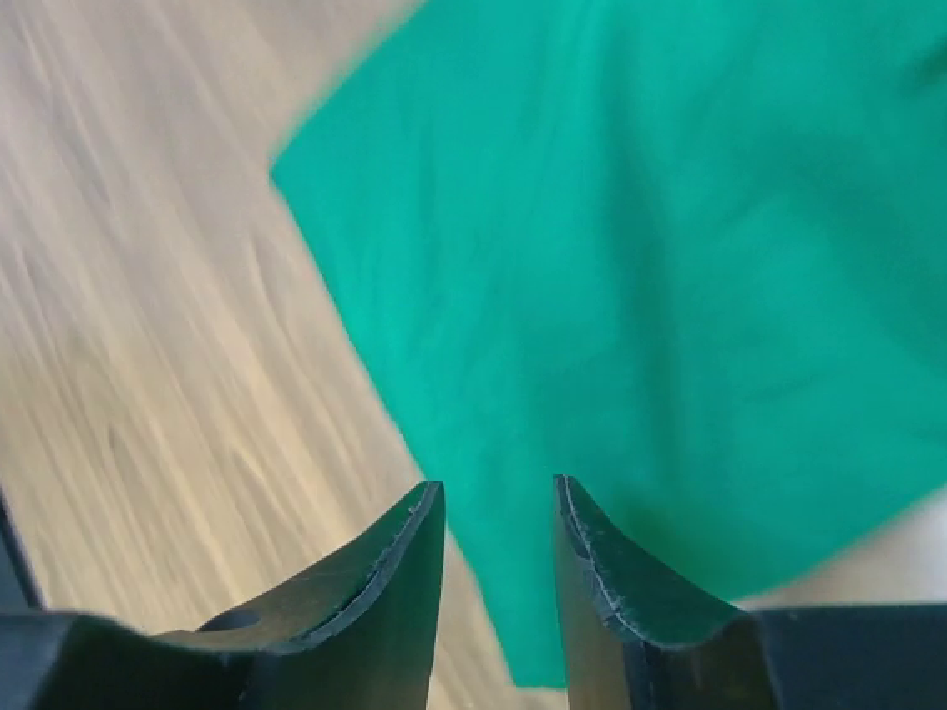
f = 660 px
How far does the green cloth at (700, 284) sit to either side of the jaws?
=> 58 mm to the right
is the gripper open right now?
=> yes, there's a gap between its two fingers.
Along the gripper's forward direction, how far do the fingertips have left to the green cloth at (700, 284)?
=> 68 mm
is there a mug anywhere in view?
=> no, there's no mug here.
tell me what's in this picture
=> a green cloth lies on a wood-grain surface, with the two dark fingers of a gripper at the bottom of the view.
